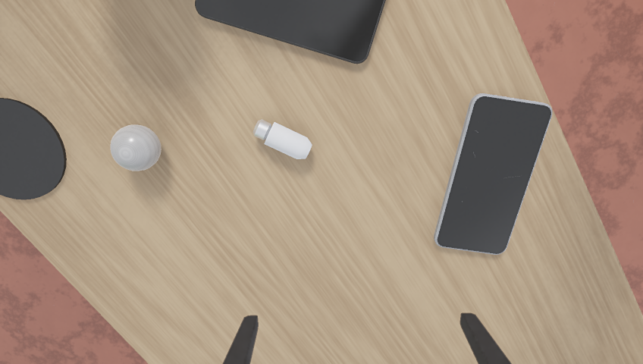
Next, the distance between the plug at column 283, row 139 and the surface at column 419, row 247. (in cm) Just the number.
18.8
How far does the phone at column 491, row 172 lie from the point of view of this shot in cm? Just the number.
38.9
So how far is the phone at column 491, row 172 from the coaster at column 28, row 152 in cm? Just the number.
45.2
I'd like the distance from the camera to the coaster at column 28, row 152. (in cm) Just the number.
38.9
